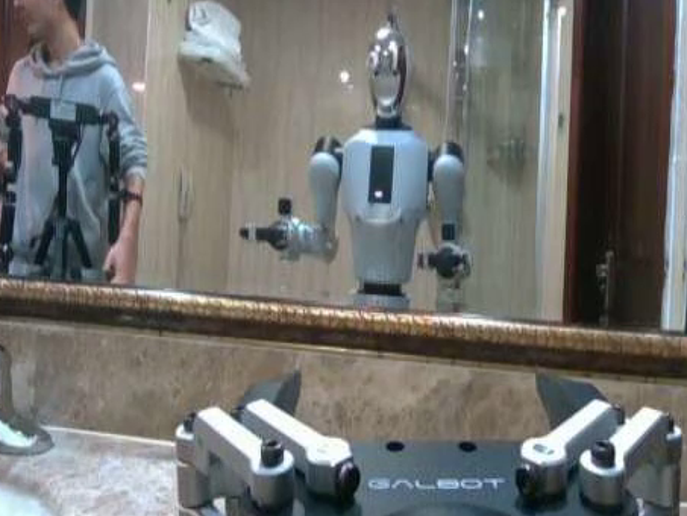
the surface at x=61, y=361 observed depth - 32.9 inches
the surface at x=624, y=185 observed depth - 51.9 inches
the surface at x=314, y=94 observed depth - 106.0 inches
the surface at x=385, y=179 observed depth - 54.1 inches
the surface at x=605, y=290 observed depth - 56.1 inches
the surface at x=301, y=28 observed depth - 106.1 inches
